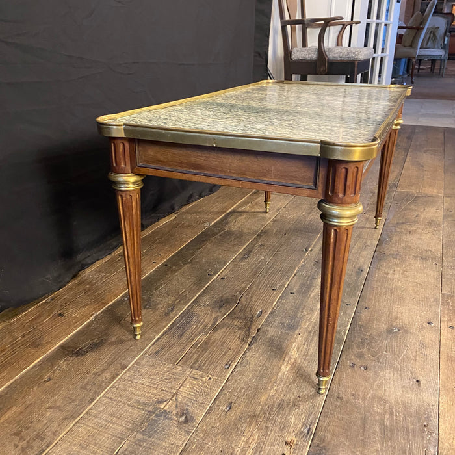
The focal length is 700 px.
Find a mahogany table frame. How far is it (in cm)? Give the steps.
Pixel: (253, 175)
Endpoints: (110, 175), (380, 219)
Span in pixels = sqrt((380 - 110)**2 + (219 - 175)**2) = 274 px
True span ~ 60.6 cm
Depth = focal length * true span / span in pixels = 700 * 60.6 / 274 = 154.8 cm
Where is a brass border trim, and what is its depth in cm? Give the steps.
Pixel: (249, 140)
Endpoints: (99, 129), (392, 127)
Span in pixels = sqrt((392 - 99)**2 + (129 - 127)**2) = 293 px
True span ~ 62.6 cm
Depth = focal length * true span / span in pixels = 700 * 62.6 / 293 = 149.6 cm
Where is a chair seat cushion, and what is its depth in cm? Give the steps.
Pixel: (333, 53)
Endpoints: (290, 53), (374, 52)
Span in pixels = sqrt((374 - 290)**2 + (53 - 52)**2) = 84 px
True span ~ 45.9 cm
Depth = focal length * true span / span in pixels = 700 * 45.9 / 84 = 382.5 cm
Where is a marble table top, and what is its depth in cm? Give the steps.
Pixel: (271, 115)
Endpoints: (99, 123), (398, 107)
Span in pixels = sqrt((398 - 99)**2 + (123 - 107)**2) = 299 px
True span ~ 74.4 cm
Depth = focal length * true span / span in pixels = 700 * 74.4 / 299 = 174.2 cm
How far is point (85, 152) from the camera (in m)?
2.108
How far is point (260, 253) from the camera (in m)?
2.299
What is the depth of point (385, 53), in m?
5.358
